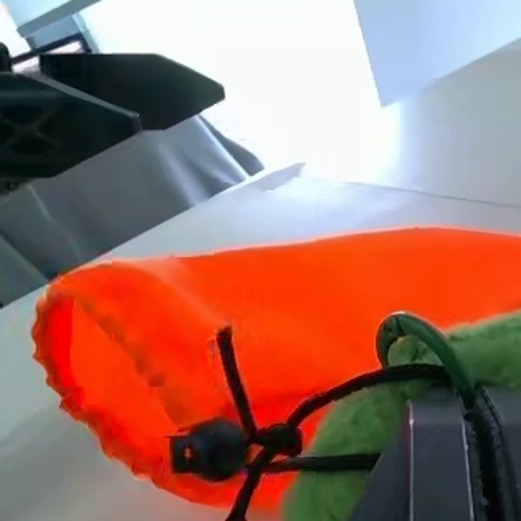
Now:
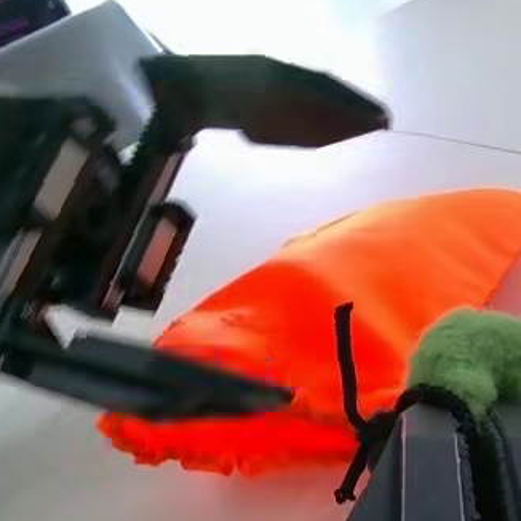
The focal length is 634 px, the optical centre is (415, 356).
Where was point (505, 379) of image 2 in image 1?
moved
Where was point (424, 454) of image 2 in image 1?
on the gripper
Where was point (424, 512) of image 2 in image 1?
on the gripper
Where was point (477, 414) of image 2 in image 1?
on the gripper
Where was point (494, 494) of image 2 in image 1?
on the gripper
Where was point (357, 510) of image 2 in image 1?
on the gripper
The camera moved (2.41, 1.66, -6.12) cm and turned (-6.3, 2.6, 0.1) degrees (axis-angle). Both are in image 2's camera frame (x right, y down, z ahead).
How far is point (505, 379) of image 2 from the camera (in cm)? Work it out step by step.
Same point in image 1: it moved, so can't triangulate
Depth by eye ≈ 9.8 cm
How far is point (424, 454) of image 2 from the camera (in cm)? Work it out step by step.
Same point in image 1: it moves with the camera, so can't triangulate
Depth by eye ≈ 7.5 cm
